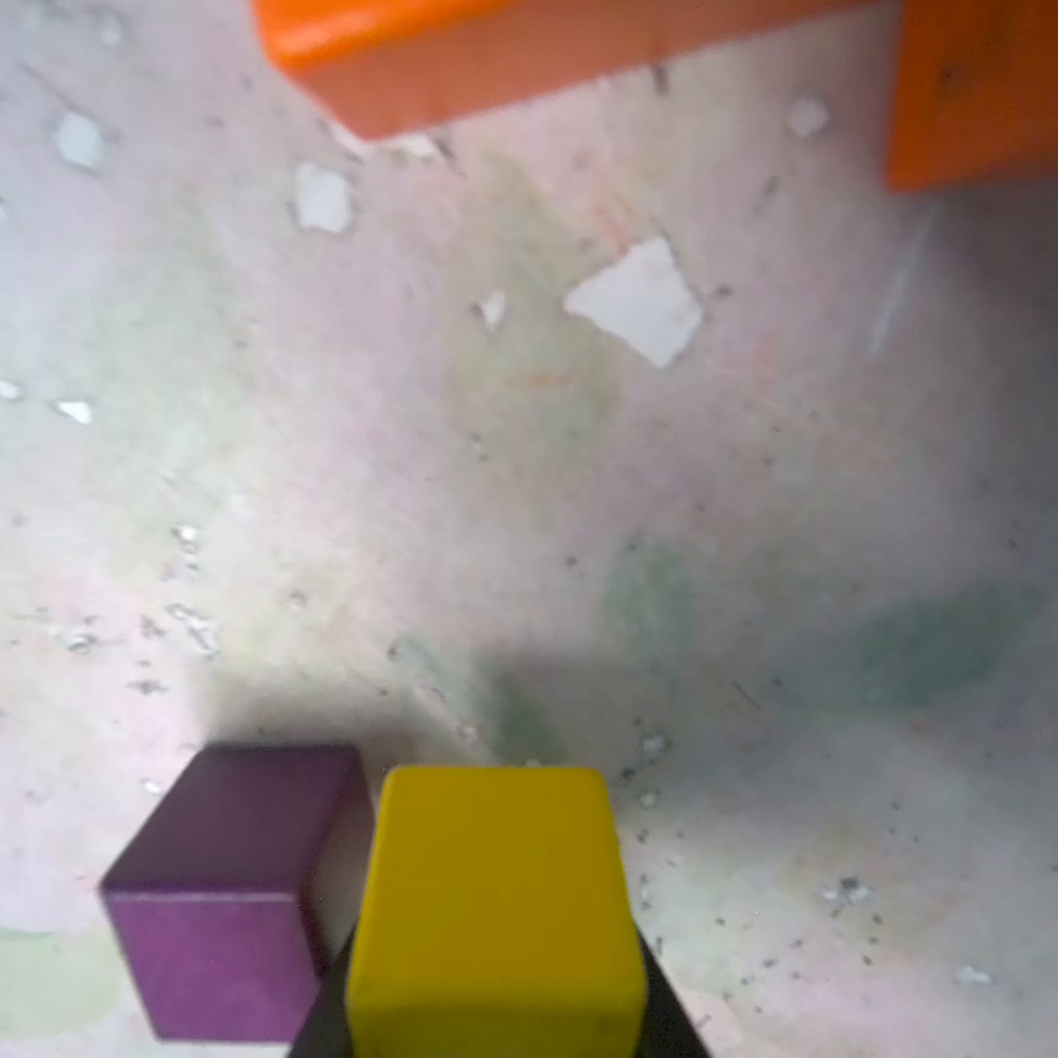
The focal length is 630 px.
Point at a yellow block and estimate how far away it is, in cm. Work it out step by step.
Position in the image: (497, 987)
Edge pixels: (356, 938), (638, 938)
Size in the image = 638 - 356 = 282 px
Actual size ~ 2.7 cm
Distance from the camera = focal length * actual size / size in the image = 630 * 2.7 / 282 = 6.0 cm
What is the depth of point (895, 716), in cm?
9.7
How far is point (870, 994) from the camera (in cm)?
11.8
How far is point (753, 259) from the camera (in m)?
0.076
